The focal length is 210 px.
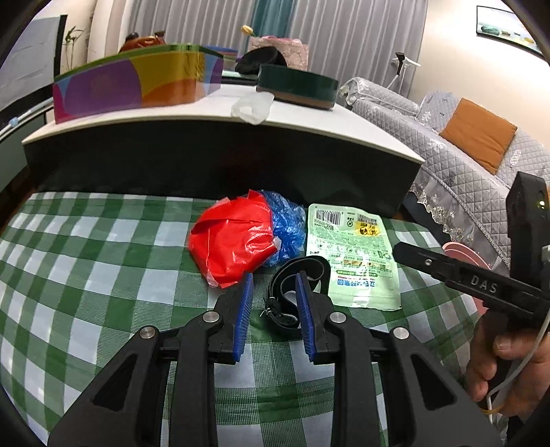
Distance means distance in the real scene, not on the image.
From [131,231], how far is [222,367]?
156mm

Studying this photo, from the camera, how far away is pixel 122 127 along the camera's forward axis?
0.156 meters

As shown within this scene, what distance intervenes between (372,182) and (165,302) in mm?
247

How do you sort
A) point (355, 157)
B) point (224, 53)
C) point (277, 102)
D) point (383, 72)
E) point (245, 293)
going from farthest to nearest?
point (383, 72) > point (224, 53) > point (277, 102) > point (355, 157) > point (245, 293)

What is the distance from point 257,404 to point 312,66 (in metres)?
2.181

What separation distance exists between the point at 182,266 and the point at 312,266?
10.7 cm

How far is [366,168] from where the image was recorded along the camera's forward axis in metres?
0.218

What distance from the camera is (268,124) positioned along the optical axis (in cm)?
17.9

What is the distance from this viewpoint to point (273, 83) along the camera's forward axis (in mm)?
274

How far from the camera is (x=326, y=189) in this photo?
233 millimetres

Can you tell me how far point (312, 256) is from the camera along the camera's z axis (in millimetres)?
154

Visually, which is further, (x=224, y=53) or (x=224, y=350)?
(x=224, y=53)

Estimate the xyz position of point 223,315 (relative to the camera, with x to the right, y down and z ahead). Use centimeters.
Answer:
(-2.1, 3.6, 7.7)

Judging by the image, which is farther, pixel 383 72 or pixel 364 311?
pixel 383 72

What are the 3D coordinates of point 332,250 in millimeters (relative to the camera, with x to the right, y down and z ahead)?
(55, 25, 195)

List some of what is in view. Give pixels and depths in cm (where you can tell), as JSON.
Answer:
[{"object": "black looped strap", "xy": [296, 292]}, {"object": "flat green wrapper", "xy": [358, 254], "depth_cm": 19.5}, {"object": "crumpled red plastic bag", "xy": [234, 241], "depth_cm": 14.8}, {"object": "blue plastic bag", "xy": [289, 227], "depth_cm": 18.7}, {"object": "grey covered sofa", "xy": [464, 165]}, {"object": "dark low table", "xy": [220, 162], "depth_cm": 20.0}]

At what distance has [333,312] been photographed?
0.077 m

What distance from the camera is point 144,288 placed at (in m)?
0.140
